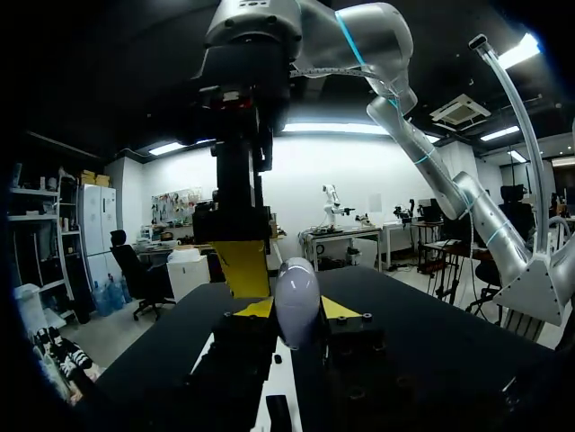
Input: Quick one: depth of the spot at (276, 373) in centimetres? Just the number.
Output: 21
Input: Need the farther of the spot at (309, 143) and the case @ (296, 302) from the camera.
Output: spot at (309, 143)
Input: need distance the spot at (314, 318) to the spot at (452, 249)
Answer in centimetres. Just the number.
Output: 103
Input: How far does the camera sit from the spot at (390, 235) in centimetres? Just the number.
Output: 329
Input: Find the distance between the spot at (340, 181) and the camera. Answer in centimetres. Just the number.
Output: 323
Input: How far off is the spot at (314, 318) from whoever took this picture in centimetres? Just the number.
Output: 9
